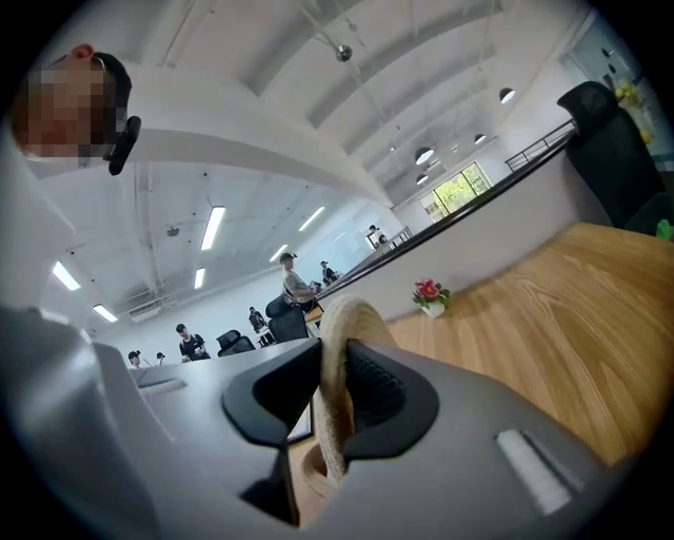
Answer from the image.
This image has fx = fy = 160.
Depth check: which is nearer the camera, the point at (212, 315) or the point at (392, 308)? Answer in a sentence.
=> I'd say the point at (392, 308).
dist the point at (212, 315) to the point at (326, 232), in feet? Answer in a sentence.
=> I'd say 16.3 ft.
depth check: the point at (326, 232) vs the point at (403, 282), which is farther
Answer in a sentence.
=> The point at (326, 232) sits farther back.
